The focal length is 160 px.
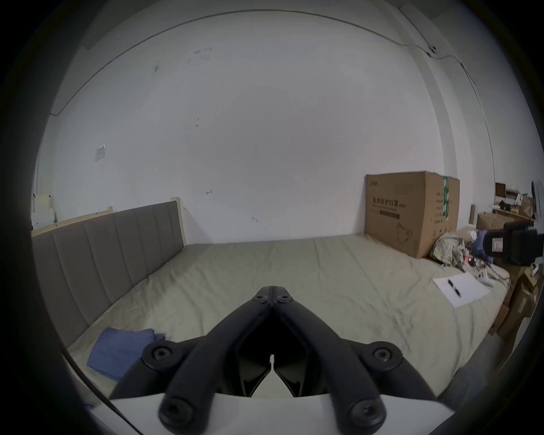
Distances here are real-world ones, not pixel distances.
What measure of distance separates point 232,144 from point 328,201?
840mm

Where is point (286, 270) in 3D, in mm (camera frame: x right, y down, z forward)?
(67, 245, 732)

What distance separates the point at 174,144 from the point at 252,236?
974 millimetres

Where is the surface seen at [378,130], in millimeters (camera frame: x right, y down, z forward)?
(926, -760, 1062)

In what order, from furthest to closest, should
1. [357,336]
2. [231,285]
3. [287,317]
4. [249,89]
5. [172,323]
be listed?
1. [249,89]
2. [231,285]
3. [172,323]
4. [357,336]
5. [287,317]

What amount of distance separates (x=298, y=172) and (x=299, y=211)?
29.2 centimetres

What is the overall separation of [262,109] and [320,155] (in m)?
0.561

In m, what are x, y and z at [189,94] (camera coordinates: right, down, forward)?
(-0.694, -1.044, 0.970)

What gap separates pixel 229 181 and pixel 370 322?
1135mm

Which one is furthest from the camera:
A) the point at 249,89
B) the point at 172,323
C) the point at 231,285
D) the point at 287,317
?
the point at 249,89

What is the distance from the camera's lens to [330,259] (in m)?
0.803

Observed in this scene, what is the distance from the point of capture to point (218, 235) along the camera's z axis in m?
1.192

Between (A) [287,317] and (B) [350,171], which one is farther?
(B) [350,171]

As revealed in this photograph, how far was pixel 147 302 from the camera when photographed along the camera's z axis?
1.448ft

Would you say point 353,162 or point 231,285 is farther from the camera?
point 353,162

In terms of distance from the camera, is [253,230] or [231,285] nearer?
[231,285]

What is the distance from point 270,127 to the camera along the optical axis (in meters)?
1.063

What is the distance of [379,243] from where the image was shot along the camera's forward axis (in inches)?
37.57

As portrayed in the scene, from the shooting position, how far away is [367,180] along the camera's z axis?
3.749 feet

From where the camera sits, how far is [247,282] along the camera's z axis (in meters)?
0.637

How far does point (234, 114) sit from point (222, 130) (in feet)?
0.513

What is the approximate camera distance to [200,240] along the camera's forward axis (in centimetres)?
119.2

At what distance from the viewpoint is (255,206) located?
116.8 centimetres
